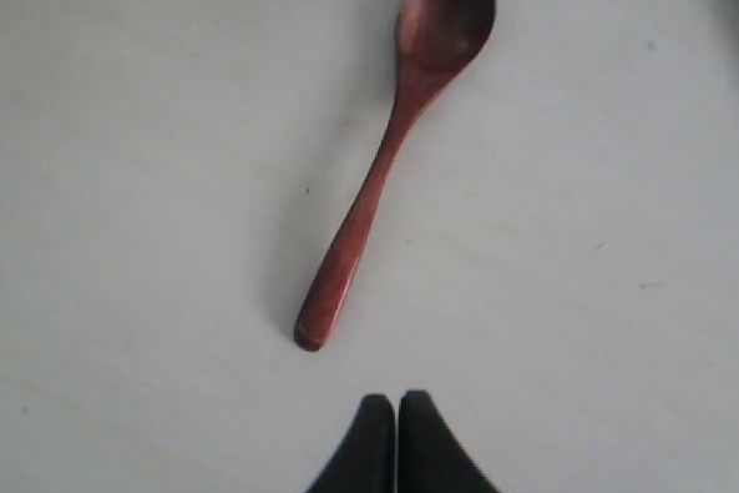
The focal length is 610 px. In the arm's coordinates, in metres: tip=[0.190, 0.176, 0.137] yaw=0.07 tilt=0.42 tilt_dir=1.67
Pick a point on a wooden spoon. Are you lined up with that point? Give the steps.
Wooden spoon: pixel (441, 34)
Spot straight below the gripper: (393, 369)
Offset right in the picture ≈ 0.019 m
Offset up in the picture ≈ 0.144 m
Picture right, in the arm's axes = (cos(yaw), sin(yaw)) = (cos(0.07), sin(0.07)) = (0.998, 0.070)
Picture up, in the arm's axes = (-sin(yaw), cos(yaw)) = (-0.070, 0.998)
Move = offset right × picture right + offset up × picture up = 0.019 × (0.998, 0.070) + 0.144 × (-0.070, 0.998) = (0.009, 0.145) m
Target = tip + move = (0.190, 0.176) + (0.009, 0.145) = (0.199, 0.321) m
Length of the move = √(0.009² + 0.145²) = 0.145 m
Lined up (within 0.02 m)? 0.145 ≥ 0.02, so no
